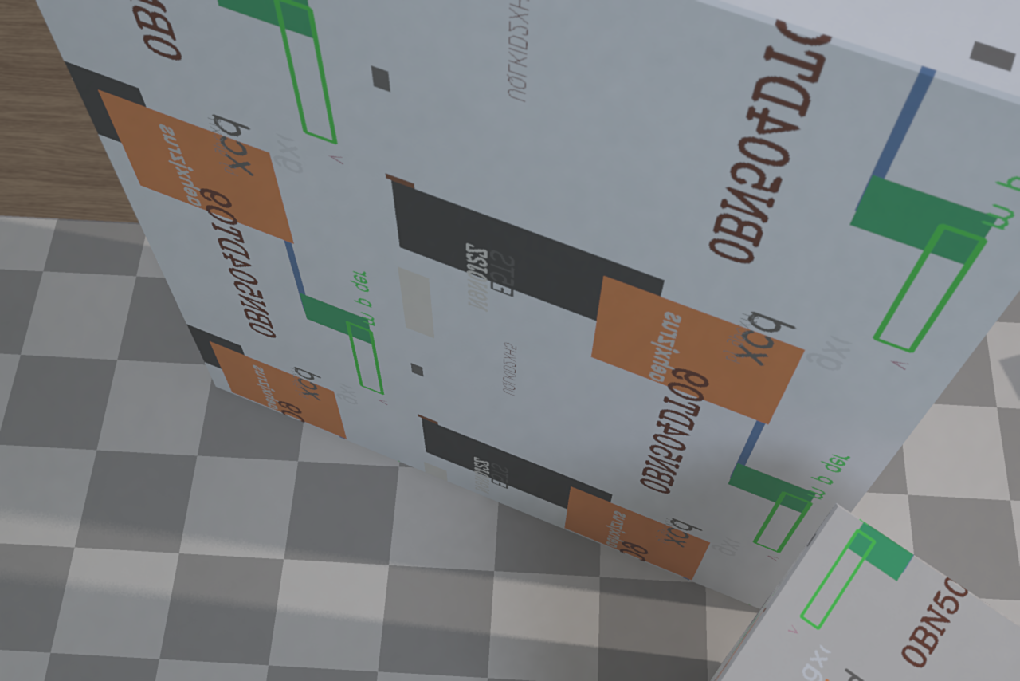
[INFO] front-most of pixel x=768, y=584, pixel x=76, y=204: pixel x=768, y=584
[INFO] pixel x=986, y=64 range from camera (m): 0.196
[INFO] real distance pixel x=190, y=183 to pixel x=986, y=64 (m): 0.215
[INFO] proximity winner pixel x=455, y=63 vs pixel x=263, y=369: pixel x=455, y=63
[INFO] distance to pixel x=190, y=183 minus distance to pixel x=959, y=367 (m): 0.075
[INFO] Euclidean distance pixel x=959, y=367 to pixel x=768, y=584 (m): 0.170
